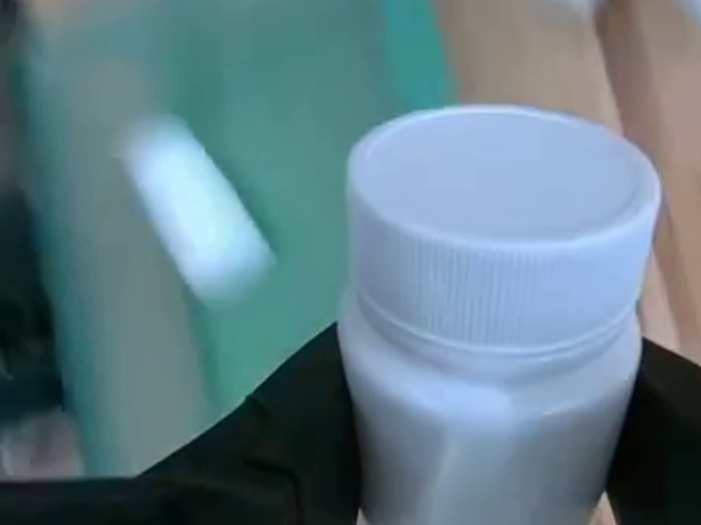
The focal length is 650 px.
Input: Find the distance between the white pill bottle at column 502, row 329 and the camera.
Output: 6.7 centimeters.
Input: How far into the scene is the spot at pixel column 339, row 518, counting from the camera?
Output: Roughly 7.9 centimeters from the viewpoint.
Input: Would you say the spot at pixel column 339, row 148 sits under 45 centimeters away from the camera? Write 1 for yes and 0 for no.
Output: 1
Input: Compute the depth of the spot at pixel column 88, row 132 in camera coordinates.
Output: Roughly 38.6 centimeters.
